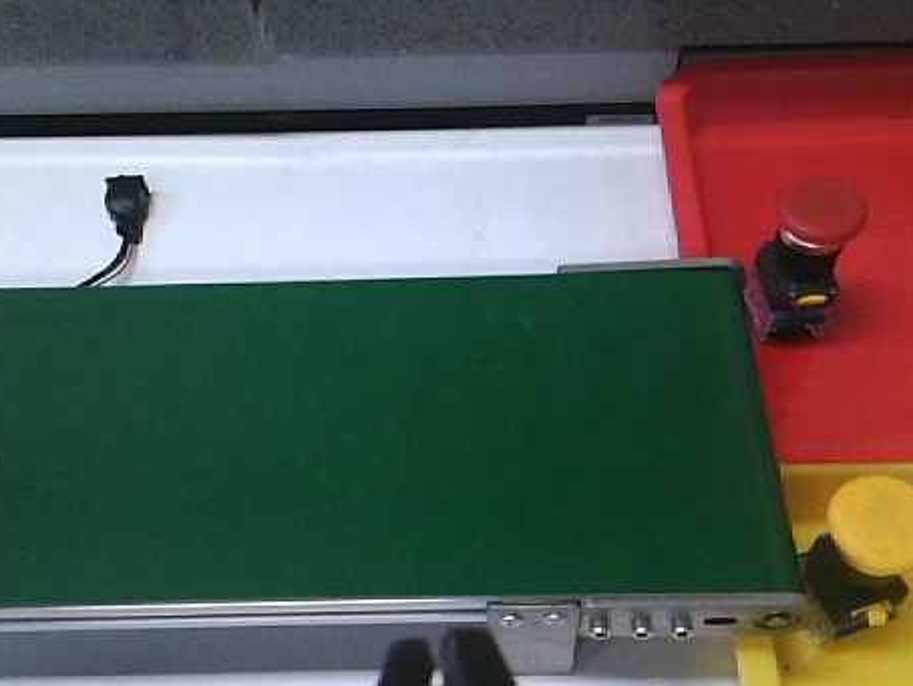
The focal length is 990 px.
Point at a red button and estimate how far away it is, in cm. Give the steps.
Position in the image: (821, 206)
Edge pixels: (779, 212), (867, 212)
Span in the image = 867 − 779 = 88 px
True span ≈ 3.6 cm
Distance from the camera = focal length × true span / span in the image = 990 × 3.6 / 88 = 40.5 cm
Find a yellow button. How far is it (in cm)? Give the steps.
Position in the image: (887, 528)
Edge pixels: (861, 477), (907, 569)
Span in the image = √((907 − 861)² + (569 − 477)²) = 103 px
True span ≈ 3.5 cm
Distance from the camera = focal length × true span / span in the image = 990 × 3.5 / 103 = 33.6 cm
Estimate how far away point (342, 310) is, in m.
0.416
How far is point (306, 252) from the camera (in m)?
0.531
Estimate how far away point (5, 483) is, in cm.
38.0
